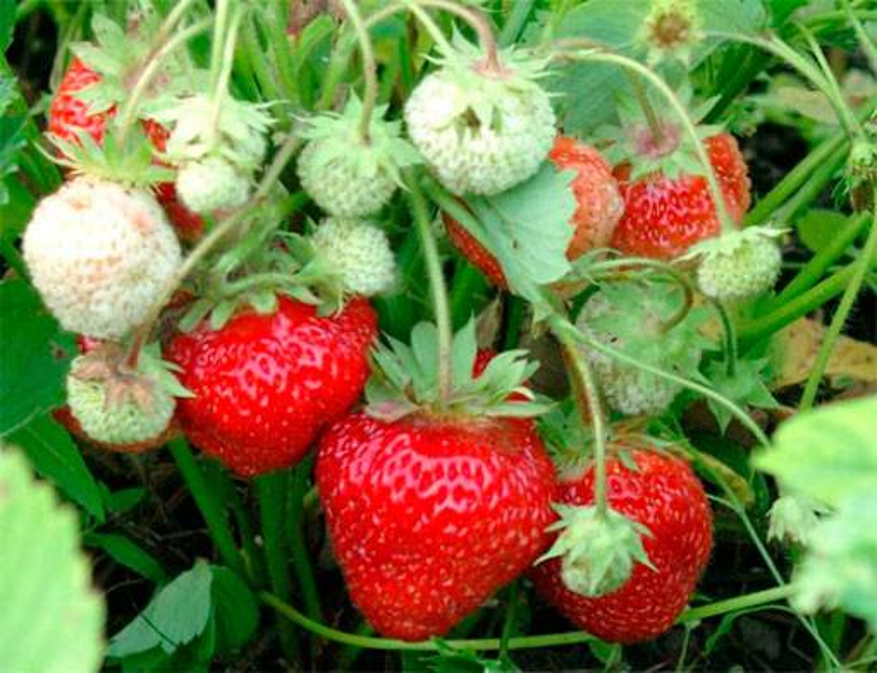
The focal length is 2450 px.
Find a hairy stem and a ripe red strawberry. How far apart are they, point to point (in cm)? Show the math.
Hairy stem: pixel (434, 281), depth ≈ 38.6 cm
Ripe red strawberry: pixel (437, 486), depth ≈ 39.5 cm
Gap across the image ≈ 3.3 cm
Depth gap = 39.5 - 38.6 = 0.9 cm
Distance = √(gap across the image² + depth gap²) = √(3.3² + 0.9²) = 3.4 cm
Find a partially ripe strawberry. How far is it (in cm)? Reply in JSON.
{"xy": [270, 381], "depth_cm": 39.6}
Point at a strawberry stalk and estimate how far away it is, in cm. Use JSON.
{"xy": [516, 642], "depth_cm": 45.9}
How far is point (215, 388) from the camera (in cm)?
39.6
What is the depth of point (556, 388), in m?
0.459
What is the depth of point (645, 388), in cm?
40.9
